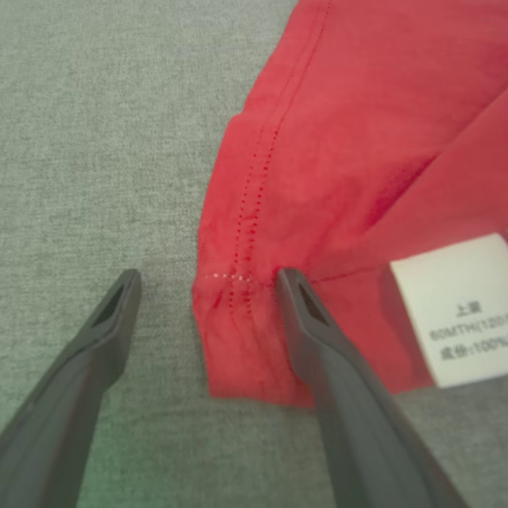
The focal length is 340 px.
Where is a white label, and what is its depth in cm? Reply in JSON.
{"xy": [462, 285], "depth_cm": 8.1}
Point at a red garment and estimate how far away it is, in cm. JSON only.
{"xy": [446, 122], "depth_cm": 12.1}
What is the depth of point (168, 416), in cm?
9.0
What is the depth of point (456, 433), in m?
0.089
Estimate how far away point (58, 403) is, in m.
0.065
